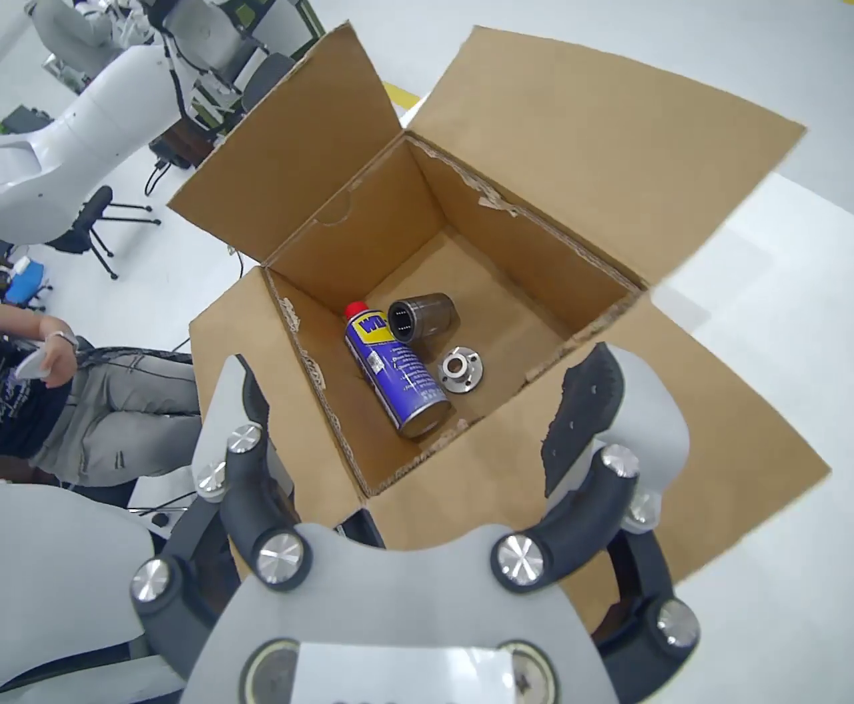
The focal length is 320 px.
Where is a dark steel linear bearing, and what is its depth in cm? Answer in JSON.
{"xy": [423, 316], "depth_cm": 36.0}
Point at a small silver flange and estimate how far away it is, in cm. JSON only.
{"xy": [460, 369], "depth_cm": 38.0}
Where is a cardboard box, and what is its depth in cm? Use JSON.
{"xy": [601, 167], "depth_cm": 21.6}
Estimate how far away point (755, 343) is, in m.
0.280
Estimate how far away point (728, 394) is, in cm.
15.4
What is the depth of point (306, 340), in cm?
32.2
